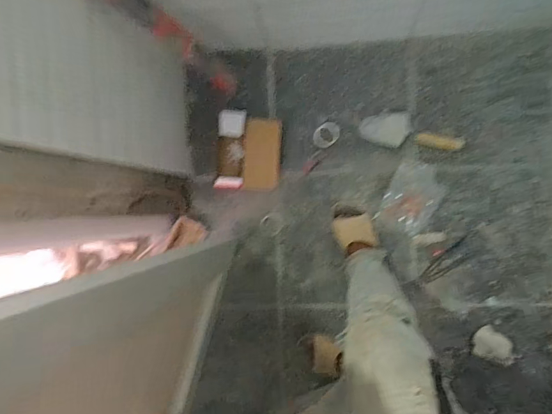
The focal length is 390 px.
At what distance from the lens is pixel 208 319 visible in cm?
106.7

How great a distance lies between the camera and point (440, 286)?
3.272 ft

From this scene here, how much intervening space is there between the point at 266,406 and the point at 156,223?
561 mm

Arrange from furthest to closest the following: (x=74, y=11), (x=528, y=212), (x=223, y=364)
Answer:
(x=223, y=364) > (x=528, y=212) > (x=74, y=11)

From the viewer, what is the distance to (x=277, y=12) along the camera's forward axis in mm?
1015

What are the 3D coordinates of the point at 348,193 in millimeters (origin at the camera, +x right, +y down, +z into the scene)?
(196, -34, 1052)

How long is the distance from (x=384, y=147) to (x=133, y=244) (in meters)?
0.743

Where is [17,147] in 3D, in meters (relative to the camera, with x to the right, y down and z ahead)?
(-0.339, -0.077, 0.532)

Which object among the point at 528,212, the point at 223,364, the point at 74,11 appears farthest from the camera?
the point at 223,364

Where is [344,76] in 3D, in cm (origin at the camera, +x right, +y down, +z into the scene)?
(18.1, -34.2, 105.1)

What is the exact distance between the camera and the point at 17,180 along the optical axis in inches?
21.24

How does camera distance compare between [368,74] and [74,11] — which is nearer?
[74,11]

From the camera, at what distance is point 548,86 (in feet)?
3.161

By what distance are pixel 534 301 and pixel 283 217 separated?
0.663 metres

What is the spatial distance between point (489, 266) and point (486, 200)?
0.549 feet

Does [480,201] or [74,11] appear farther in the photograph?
[480,201]

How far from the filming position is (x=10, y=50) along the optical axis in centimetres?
51.8

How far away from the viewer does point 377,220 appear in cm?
104.1

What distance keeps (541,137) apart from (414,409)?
824mm

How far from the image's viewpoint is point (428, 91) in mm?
1005

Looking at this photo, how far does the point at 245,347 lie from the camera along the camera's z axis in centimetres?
106.0

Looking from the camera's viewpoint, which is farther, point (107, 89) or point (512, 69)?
point (512, 69)

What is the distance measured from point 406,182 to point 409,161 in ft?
0.175
